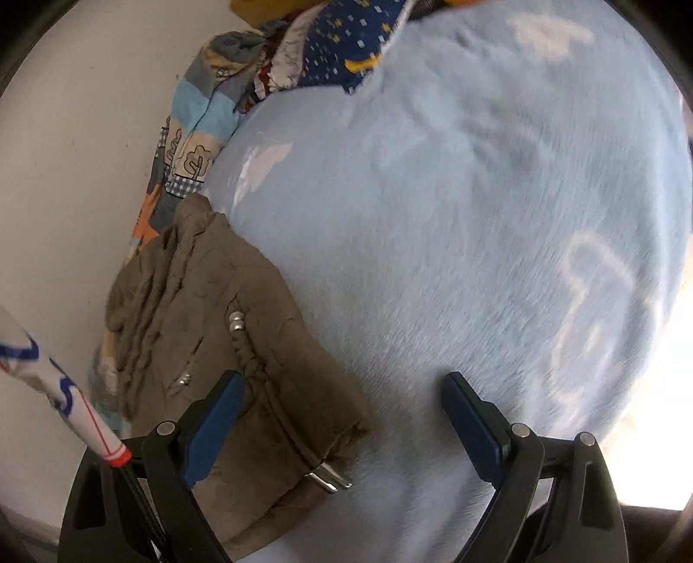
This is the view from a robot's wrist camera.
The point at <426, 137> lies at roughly 16cm from the camera.
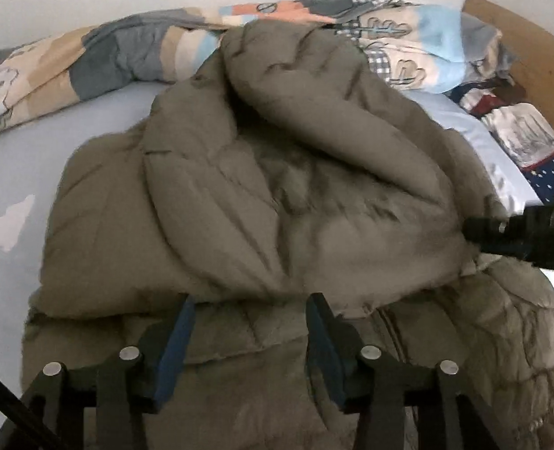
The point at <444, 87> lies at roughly 51cm from the camera.
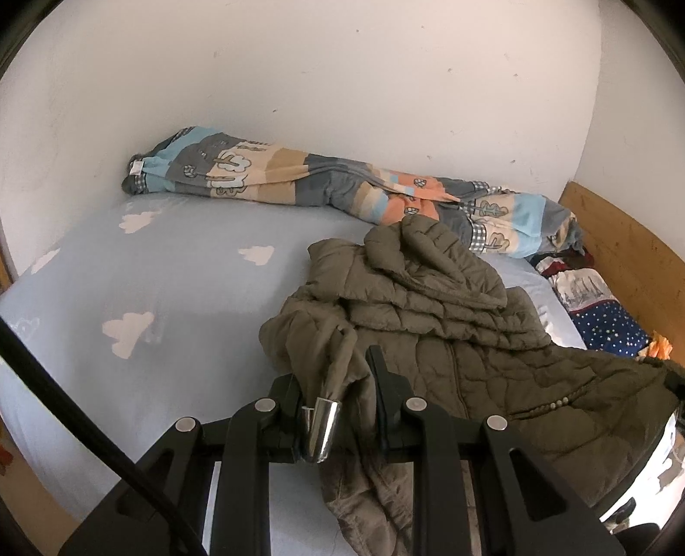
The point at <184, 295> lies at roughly 39cm from the camera.
